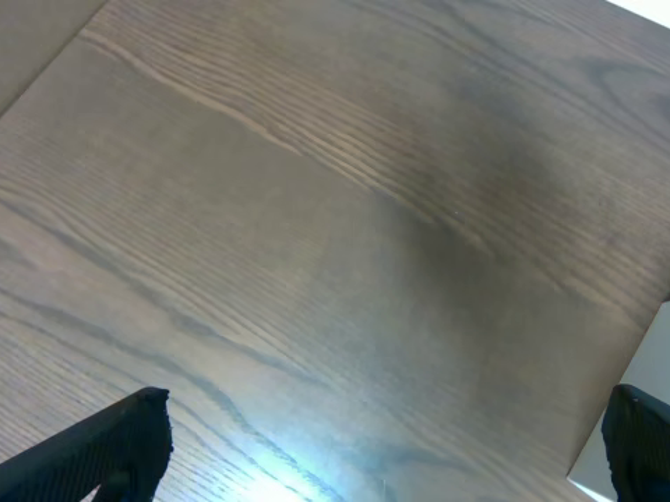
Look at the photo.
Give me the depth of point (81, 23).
52.3 cm
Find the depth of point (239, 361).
41.8 cm
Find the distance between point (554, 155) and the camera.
45.1 cm
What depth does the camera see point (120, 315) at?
43.5 cm
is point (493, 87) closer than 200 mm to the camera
No
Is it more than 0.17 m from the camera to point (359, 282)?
Yes
